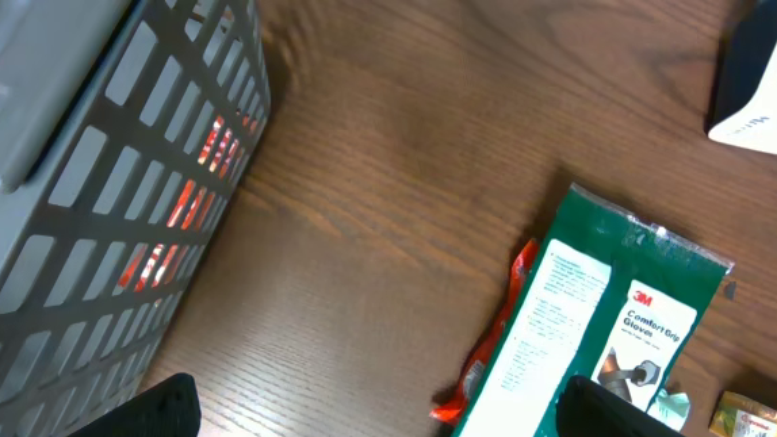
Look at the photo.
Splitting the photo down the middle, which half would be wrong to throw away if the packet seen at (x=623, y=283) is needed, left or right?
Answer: right
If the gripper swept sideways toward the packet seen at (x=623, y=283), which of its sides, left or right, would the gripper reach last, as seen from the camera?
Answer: right
